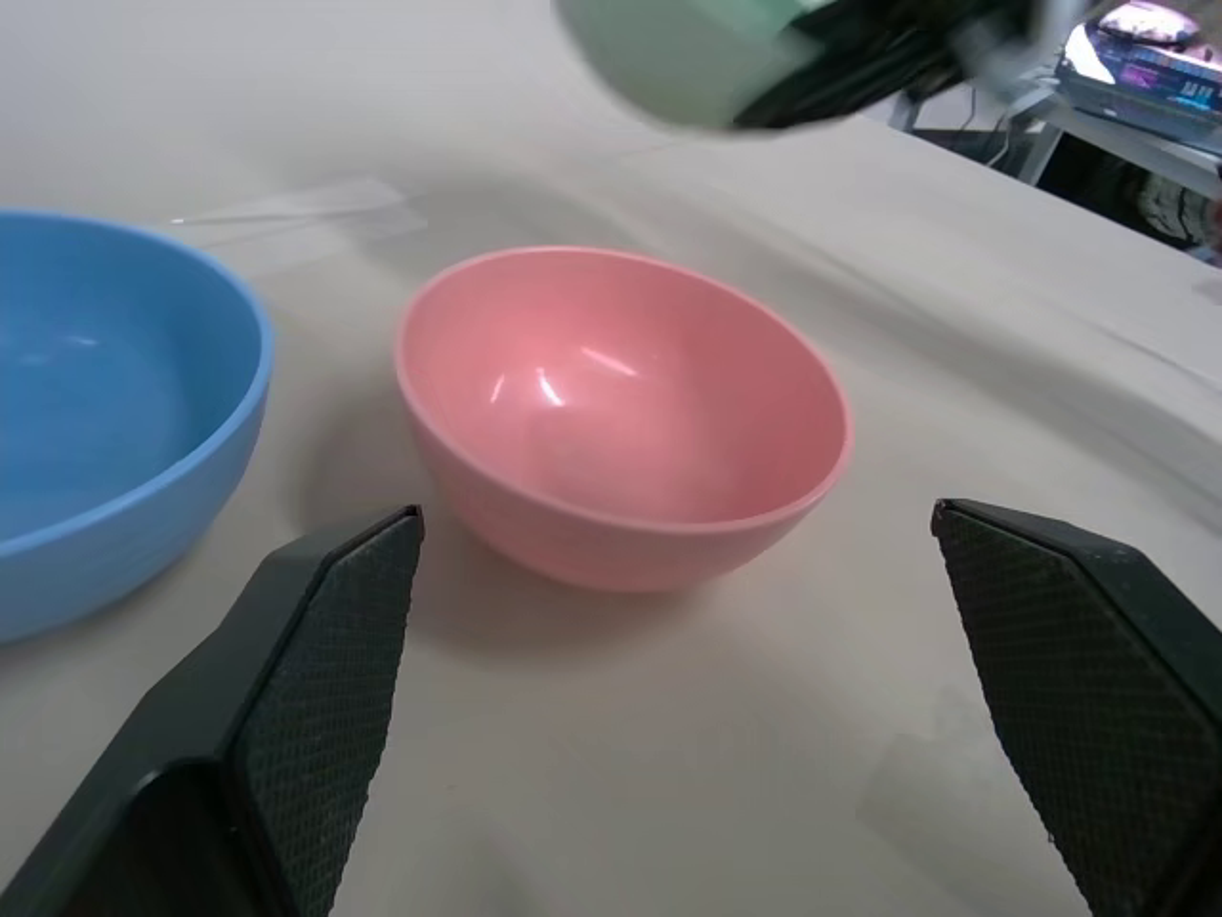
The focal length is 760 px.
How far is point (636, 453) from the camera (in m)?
0.278
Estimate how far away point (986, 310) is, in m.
0.456
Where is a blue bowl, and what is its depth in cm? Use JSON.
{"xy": [105, 400], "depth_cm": 22.8}
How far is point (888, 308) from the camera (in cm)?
42.9
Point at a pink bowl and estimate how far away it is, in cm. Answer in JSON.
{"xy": [621, 411], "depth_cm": 28.8}
